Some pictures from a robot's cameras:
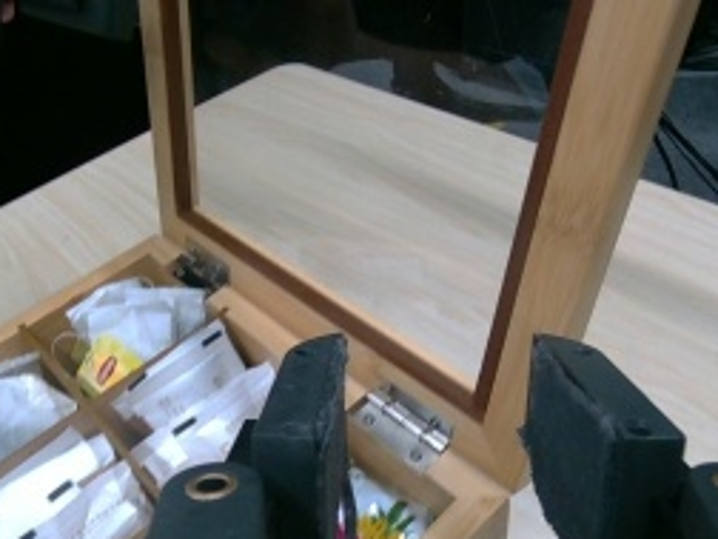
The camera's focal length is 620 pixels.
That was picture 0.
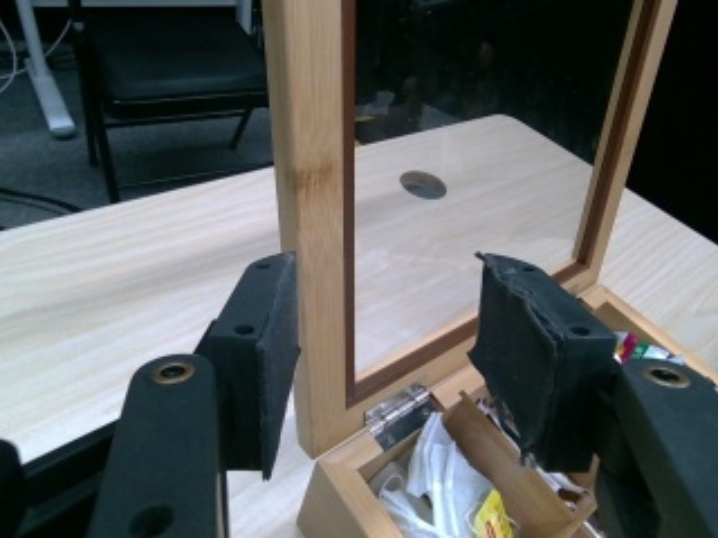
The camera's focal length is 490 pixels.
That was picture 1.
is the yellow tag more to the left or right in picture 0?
left
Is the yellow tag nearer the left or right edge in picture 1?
right
